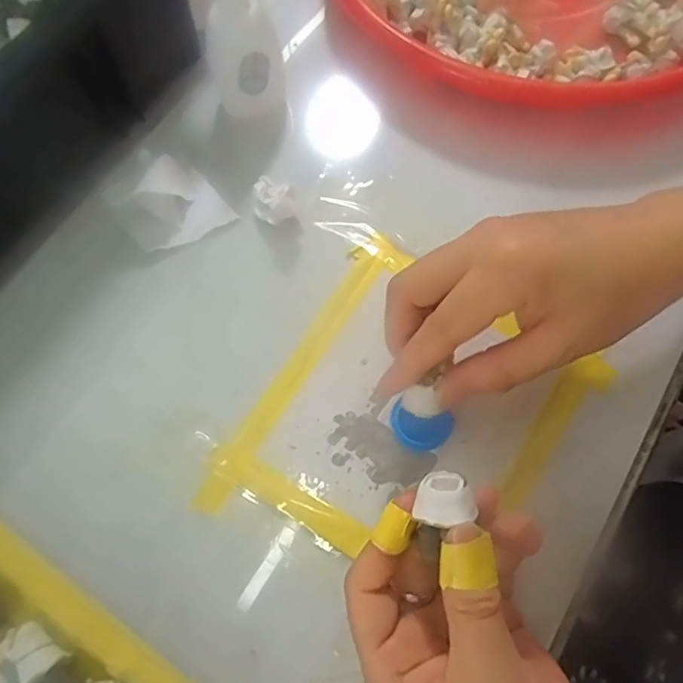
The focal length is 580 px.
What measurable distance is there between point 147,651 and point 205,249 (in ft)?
0.658

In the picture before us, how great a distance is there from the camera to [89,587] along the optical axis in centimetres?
25.1

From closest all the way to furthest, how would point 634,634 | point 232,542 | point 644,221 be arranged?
point 644,221, point 232,542, point 634,634

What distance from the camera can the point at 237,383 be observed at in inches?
11.88

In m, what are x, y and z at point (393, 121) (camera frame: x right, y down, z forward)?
(0.031, -0.133, 0.353)

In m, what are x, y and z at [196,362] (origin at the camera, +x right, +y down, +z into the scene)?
(-0.076, 0.011, 0.305)

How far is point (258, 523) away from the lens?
0.272 metres

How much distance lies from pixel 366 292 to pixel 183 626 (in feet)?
0.596

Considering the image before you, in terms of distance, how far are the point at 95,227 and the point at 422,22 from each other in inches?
9.45

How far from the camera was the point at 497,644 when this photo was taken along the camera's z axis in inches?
7.75

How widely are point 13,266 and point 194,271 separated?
0.354ft

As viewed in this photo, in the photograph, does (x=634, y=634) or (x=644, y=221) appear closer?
(x=644, y=221)

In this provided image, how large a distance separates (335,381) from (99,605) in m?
0.146

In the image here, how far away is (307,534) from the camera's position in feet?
0.889

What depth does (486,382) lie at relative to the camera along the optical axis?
0.776 ft

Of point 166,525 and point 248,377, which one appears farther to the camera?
point 248,377

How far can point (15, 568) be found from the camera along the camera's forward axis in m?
0.252

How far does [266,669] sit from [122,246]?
231 millimetres

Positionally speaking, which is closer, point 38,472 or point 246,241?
point 38,472

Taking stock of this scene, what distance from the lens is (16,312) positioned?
32.1 centimetres

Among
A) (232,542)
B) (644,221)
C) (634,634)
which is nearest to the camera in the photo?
(644,221)

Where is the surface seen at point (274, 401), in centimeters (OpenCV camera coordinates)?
(-3.5, 3.1, 29.8)

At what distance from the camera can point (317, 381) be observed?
0.301 m
